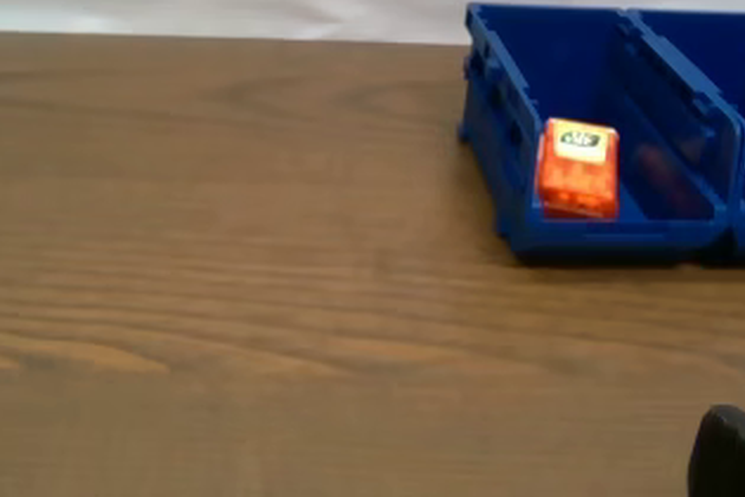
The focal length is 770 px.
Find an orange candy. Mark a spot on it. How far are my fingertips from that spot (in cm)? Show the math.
Where the fingertips would meet: at (306, 451), depth ≈ 9.6 cm
Orange candy: at (575, 150), depth ≈ 39.4 cm
Forward = object depth - fingertip depth = 39.4 - 9.6 = 29.8 cm
Right of the fingertips ≈ 13.9 cm
Down from the fingertips ≈ -4.5 cm
Distance = √(forward² + right² + down²) = √(29.8² + 13.9² + (-4.5)²) = 33.2 cm
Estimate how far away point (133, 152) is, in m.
0.468
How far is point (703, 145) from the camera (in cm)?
37.2
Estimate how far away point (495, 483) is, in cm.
28.3
